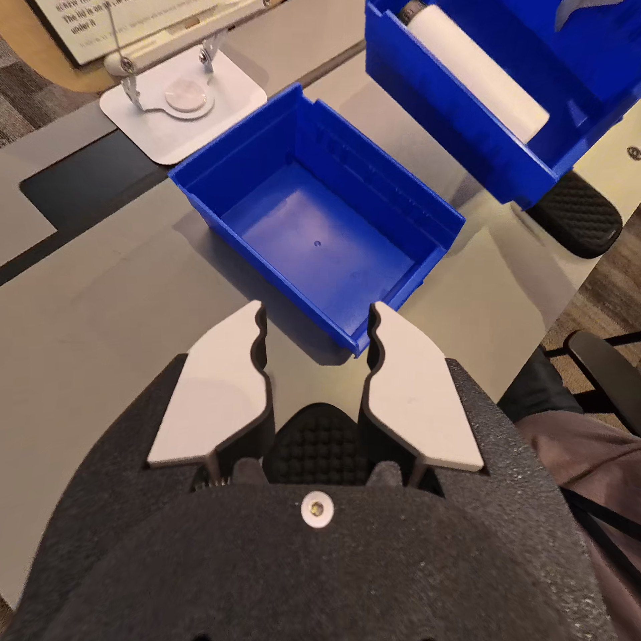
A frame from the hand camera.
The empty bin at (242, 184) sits 38.9 cm from the camera.
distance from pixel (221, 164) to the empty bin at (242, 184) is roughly 5.2 cm
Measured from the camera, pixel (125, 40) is 27.5 cm away.
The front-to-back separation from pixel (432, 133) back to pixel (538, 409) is 16.4 cm.
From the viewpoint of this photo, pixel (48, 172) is 38.6 cm away.
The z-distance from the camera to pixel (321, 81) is 48.8 cm.
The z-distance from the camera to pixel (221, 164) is 33.8 cm.
